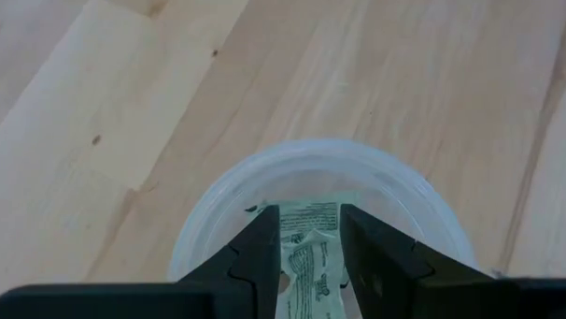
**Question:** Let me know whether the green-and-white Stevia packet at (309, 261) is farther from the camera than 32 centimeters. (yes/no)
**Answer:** no

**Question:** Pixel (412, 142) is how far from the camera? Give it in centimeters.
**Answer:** 17 centimeters

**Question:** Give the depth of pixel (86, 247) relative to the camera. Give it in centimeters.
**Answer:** 15 centimeters

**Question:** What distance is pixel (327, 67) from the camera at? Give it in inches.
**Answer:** 7 inches

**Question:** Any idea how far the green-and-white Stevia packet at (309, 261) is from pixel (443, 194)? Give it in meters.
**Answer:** 0.08 meters

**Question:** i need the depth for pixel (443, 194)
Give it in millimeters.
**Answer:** 163 millimeters

